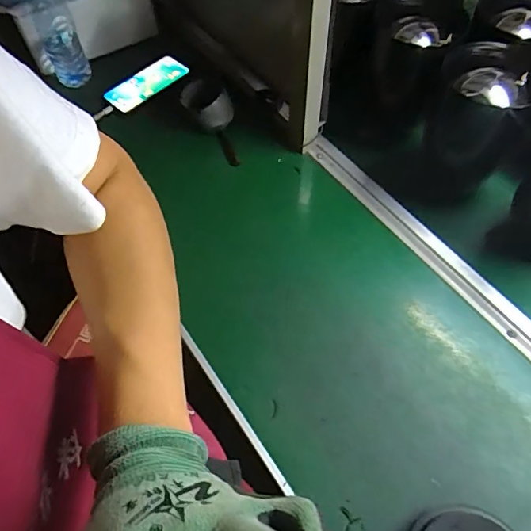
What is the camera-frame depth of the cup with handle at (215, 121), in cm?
78.9
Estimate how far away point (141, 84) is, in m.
0.868
